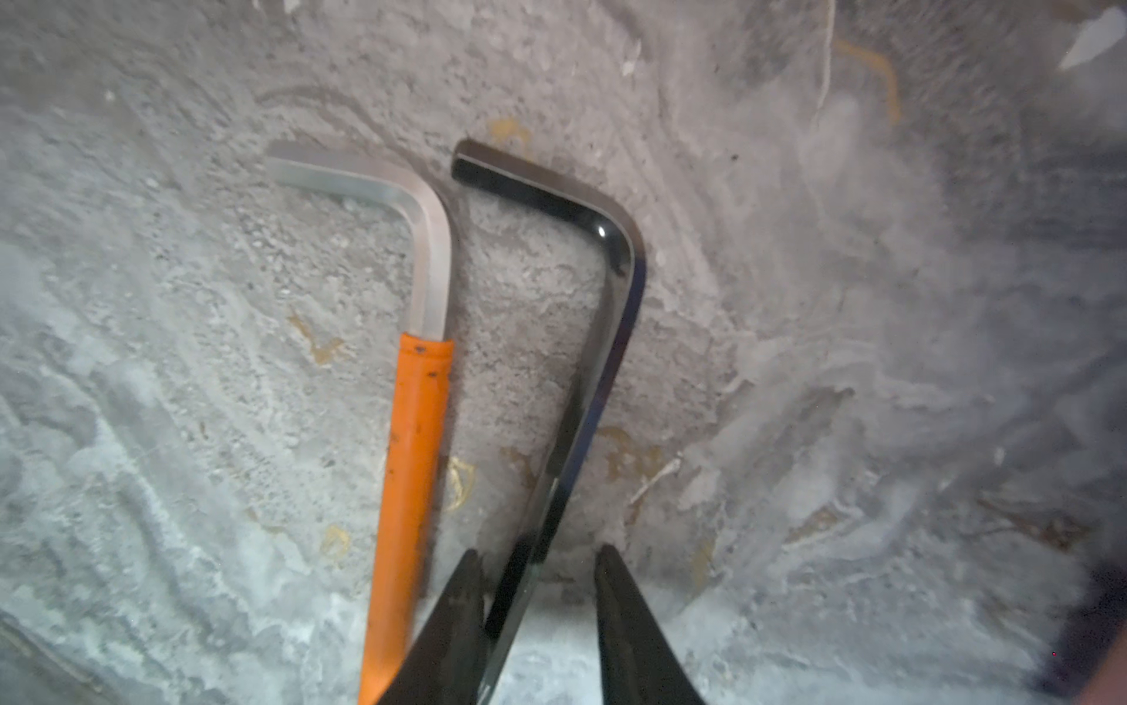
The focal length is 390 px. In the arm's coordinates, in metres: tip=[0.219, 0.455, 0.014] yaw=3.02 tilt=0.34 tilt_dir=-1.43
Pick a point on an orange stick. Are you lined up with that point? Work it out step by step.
Orange stick: pixel (424, 356)
Spot straight below the gripper: (531, 571)
Error right in the picture ~ -0.022 m
Error up in the picture ~ 0.050 m
Picture right, in the arm's axes = (cos(yaw), sin(yaw)) = (cos(3.02), sin(3.02)) = (-0.993, 0.121)
Picture up, in the arm's axes = (-sin(yaw), cos(yaw)) = (-0.121, -0.993)
Move = error right * picture right + error up * picture up = -0.022 * (-0.993, 0.121) + 0.050 * (-0.121, -0.993) = (0.016, -0.052) m
New position = tip + move = (0.219, 0.455) + (0.016, -0.052) = (0.235, 0.403) m
Distance to move = sqrt(0.016**2 + (-0.052)**2) = 0.054 m
Lined up (within 0.02 m)? 0.054 >= 0.02, so no
